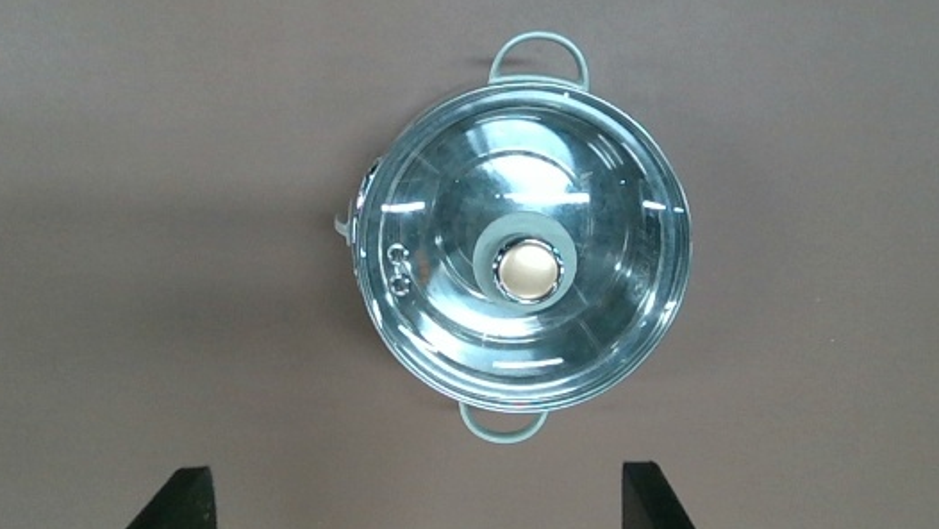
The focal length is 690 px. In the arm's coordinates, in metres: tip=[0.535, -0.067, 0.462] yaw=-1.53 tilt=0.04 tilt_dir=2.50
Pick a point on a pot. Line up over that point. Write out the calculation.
Pot: pixel (518, 229)
Spot straight below the gripper: (460, 222)
Offset right in the picture ≈ 0.042 m
Offset up in the picture ≈ 0.012 m
Picture right, in the arm's axes = (cos(yaw), sin(yaw)) = (cos(-1.53), sin(-1.53)) = (0.041, -0.999)
Picture up, in the arm's axes = (-sin(yaw), cos(yaw)) = (0.999, 0.041)
Move = offset right × picture right + offset up × picture up = 0.042 × (0.041, -0.999) + 0.012 × (0.999, 0.041) = (0.014, -0.041) m
New position = tip + move = (0.535, -0.067) + (0.014, -0.041) = (0.549, -0.108) m
Distance to move = √(0.014² + (-0.041)²) = 0.043 m
Lined up before moving (within 0.02 m)? 0.043 ≥ 0.02, so no
